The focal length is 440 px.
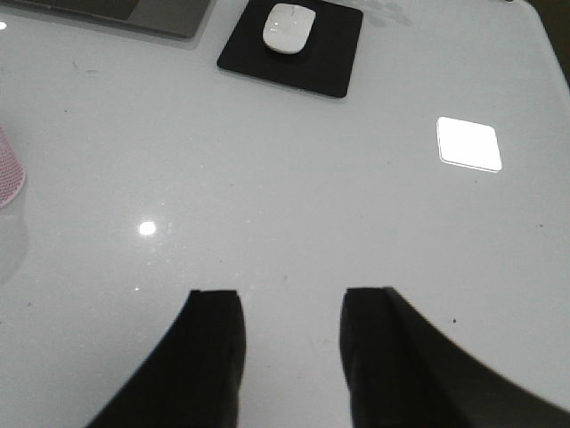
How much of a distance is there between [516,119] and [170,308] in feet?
1.564

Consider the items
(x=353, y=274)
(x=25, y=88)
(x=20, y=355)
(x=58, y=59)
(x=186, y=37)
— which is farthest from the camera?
(x=186, y=37)

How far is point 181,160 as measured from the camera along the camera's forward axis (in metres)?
0.444

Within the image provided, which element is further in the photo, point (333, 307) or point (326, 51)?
point (326, 51)

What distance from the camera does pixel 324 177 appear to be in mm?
457

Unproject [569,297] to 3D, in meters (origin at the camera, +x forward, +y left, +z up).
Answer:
(0.411, -0.267, -0.087)

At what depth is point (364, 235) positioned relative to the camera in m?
0.420

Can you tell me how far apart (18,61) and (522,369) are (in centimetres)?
58.9

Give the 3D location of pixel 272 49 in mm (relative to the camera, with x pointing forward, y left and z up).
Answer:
(569, 13, 199)

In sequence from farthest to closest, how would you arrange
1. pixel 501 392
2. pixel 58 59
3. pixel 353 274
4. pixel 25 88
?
pixel 58 59
pixel 25 88
pixel 353 274
pixel 501 392

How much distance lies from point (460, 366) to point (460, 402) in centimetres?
1.1

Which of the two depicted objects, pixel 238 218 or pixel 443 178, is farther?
pixel 443 178

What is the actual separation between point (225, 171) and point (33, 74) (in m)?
0.246

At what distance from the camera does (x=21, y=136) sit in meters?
0.434

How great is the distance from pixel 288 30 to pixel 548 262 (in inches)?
15.67

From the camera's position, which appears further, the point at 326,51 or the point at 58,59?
the point at 326,51

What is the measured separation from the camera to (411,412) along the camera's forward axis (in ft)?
0.254

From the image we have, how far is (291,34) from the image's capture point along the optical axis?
56.3 cm

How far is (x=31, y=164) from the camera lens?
1.366 feet

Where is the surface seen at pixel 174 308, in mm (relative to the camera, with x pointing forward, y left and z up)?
(353, 87, -84)

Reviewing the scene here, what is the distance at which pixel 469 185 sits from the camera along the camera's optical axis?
1.572 ft

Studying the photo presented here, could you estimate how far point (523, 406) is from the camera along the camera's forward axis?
69mm

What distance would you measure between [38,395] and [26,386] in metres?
0.011
